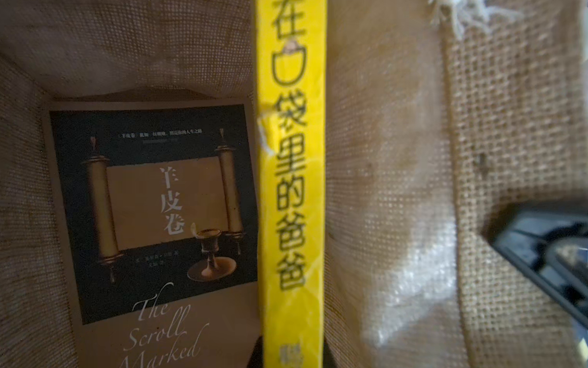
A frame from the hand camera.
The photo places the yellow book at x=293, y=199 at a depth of 5.2 centimeters.
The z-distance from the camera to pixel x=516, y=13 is 6.9 centimeters.
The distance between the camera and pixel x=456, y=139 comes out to 7.6 centimeters.
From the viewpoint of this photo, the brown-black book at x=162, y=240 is 21.0 centimeters away.
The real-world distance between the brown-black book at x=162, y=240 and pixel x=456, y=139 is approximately 21.2 centimeters.
